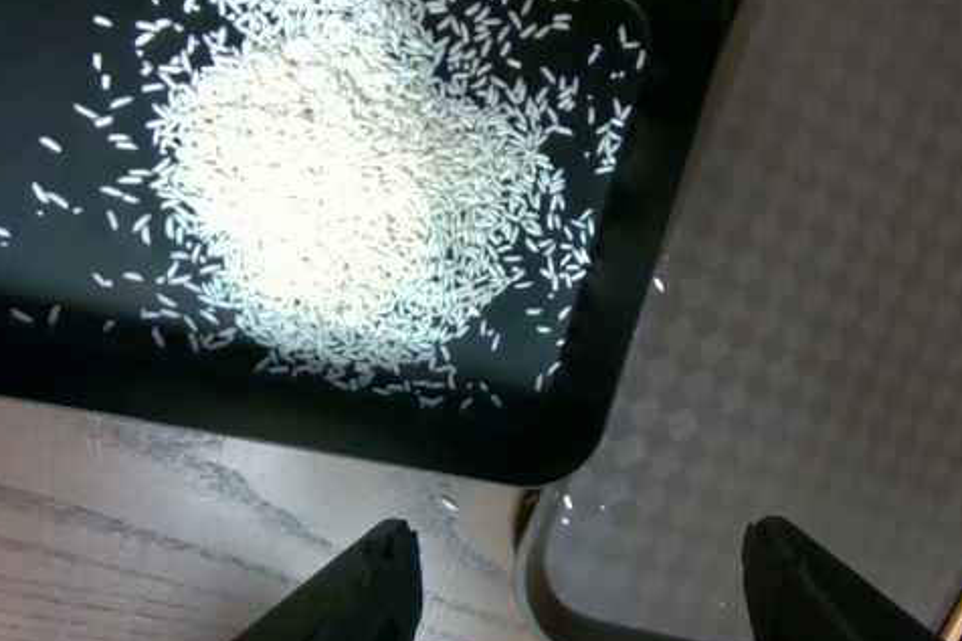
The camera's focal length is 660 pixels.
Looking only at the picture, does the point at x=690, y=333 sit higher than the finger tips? Yes
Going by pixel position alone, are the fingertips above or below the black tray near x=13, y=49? Below
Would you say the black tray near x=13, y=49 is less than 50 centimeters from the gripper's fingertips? Yes
